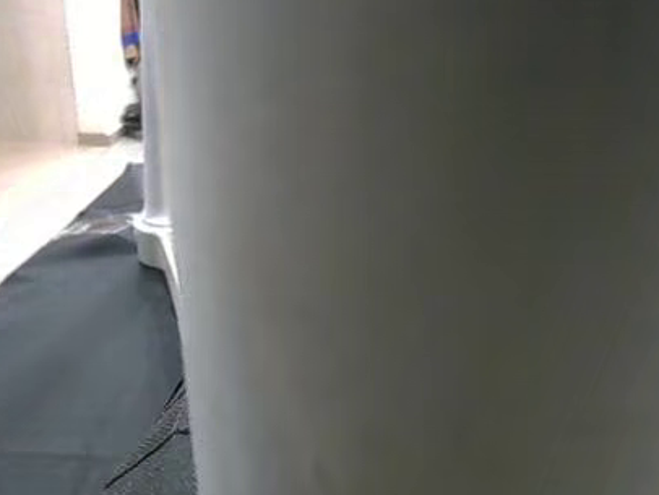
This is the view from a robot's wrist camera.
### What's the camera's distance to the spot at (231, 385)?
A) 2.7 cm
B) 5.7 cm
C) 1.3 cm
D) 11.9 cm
B

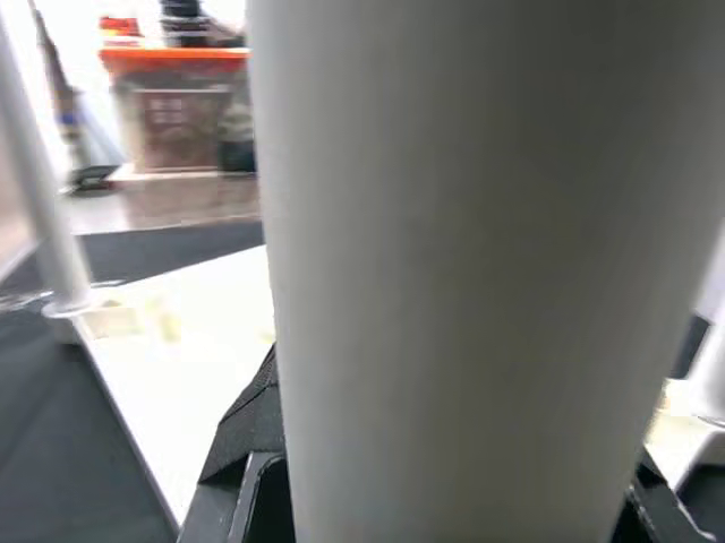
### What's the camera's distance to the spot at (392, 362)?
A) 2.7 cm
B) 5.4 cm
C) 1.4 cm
B

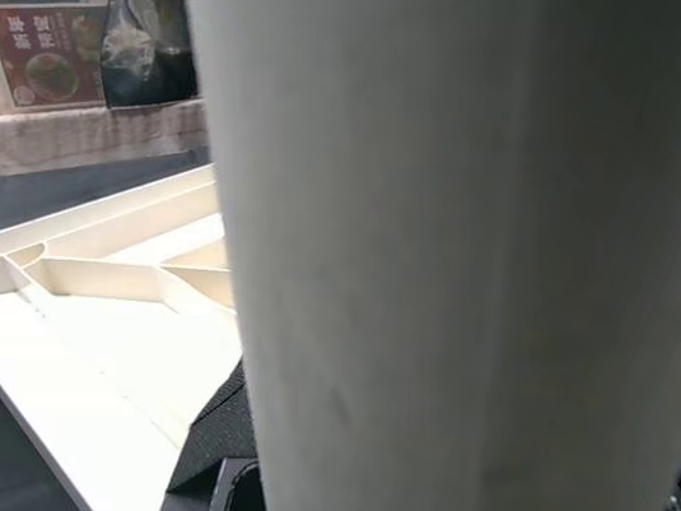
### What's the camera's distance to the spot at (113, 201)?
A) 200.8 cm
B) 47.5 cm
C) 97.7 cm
B

